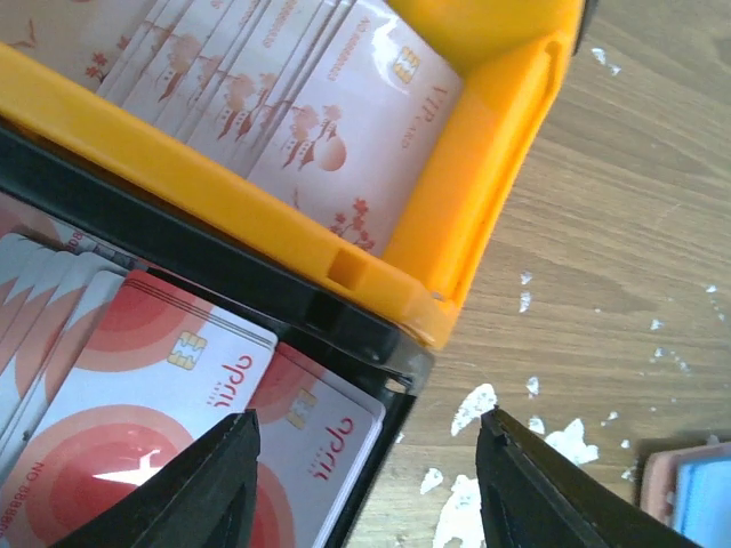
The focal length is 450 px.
how far between the surface at (640, 405) and the surface at (354, 94)
A. 0.10 m
B. 0.21 m
B.
Distance of the surface at (640, 405) from the lens?
A. 0.23 m
B. 0.11 m
A.
From the camera's point of view, is the surface at (340, 233) more than 0.07 m away?
A. Yes
B. No
A.
What is the depth value of the surface at (681, 482)?
A. 0.12 m
B. 0.41 m
C. 0.22 m
C.
Is the distance from the camera to the surface at (604, 313) smaller than the distance from the camera to the surface at (51, 200)?
A. Yes
B. No
B.
